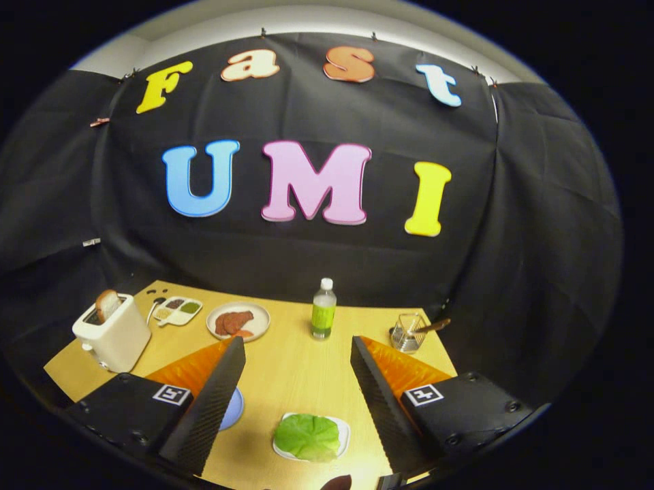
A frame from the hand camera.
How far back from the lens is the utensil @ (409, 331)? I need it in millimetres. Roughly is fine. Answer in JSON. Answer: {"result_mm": 517}
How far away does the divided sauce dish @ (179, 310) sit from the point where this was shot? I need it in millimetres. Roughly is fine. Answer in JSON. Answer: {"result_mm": 607}
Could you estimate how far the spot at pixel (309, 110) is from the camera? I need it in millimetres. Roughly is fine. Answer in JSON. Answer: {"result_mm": 611}
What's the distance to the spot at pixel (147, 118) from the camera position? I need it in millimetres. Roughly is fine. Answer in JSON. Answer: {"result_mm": 565}
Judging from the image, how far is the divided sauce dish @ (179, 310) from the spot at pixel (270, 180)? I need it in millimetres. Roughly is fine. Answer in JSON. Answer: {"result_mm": 599}
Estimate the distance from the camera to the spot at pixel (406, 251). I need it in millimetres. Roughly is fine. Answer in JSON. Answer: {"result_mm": 795}
